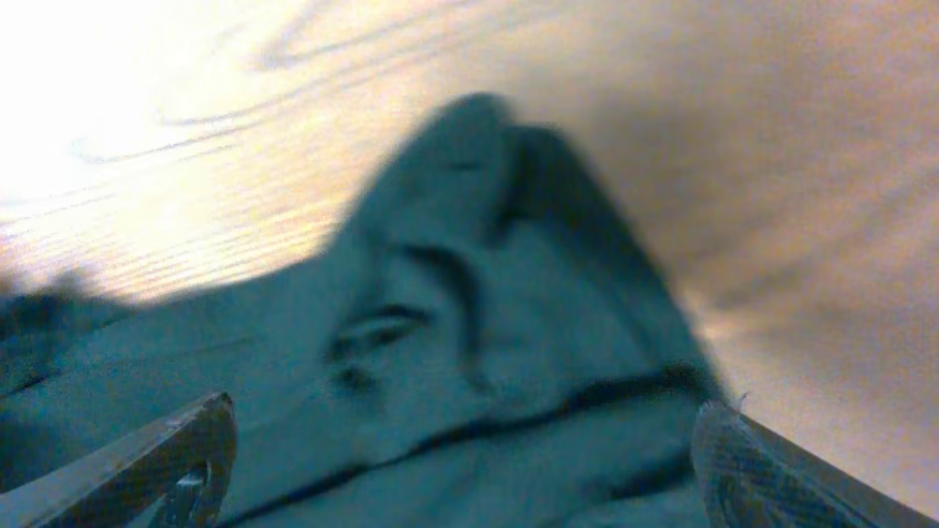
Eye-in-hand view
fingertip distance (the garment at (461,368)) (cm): 14.5
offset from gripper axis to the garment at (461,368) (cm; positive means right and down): -0.3, 7.7
